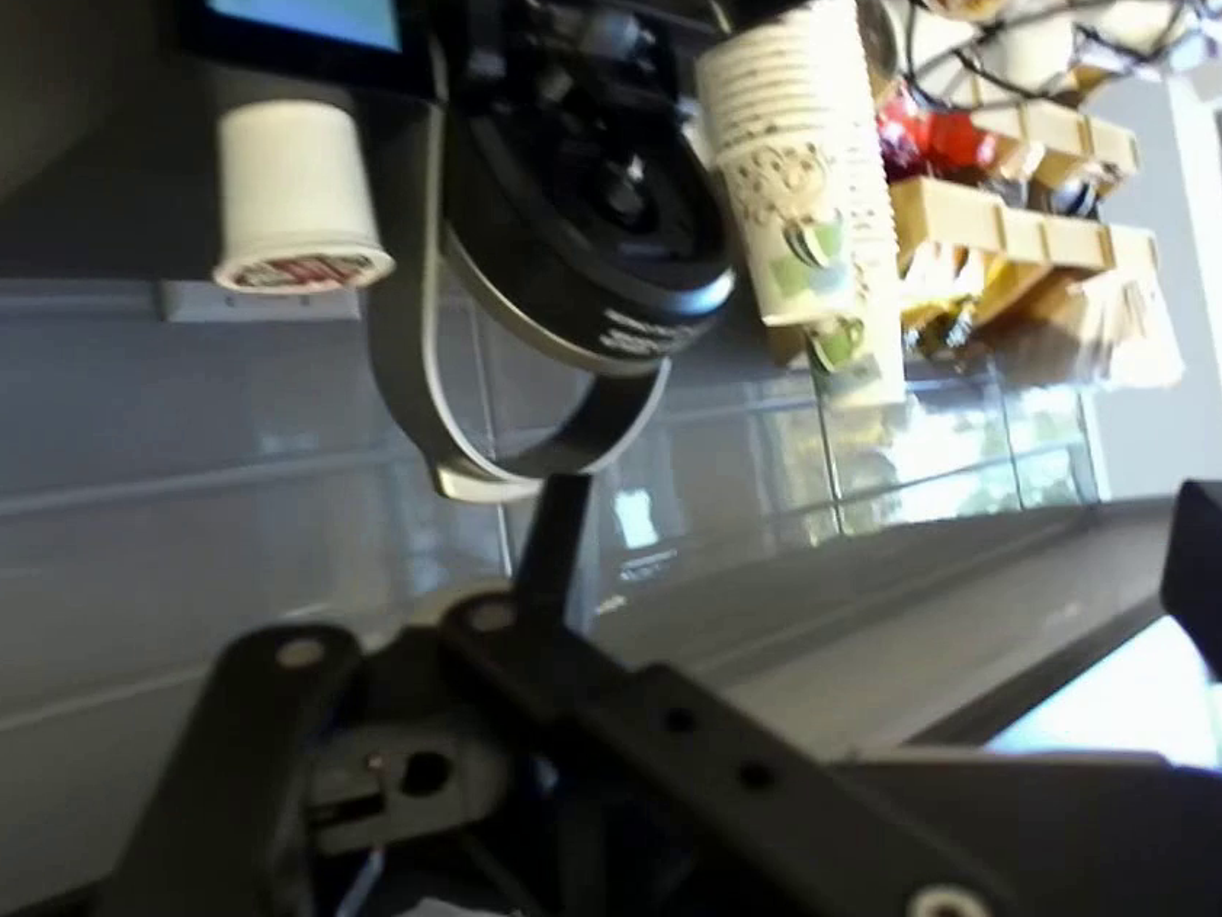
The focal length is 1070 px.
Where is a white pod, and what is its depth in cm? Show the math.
Position in the image: (300, 192)
Edge pixels: (220, 196), (371, 196)
Size in the image = 371 - 220 = 151 px
Actual size: about 4.2 cm
Depth = focal length * actual size / size in the image = 1070 * 4.2 / 151 = 29.8 cm
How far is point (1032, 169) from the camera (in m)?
1.194
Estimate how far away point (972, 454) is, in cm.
132.0
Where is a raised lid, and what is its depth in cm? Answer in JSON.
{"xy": [597, 205], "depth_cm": 34.4}
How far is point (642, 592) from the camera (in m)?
0.878
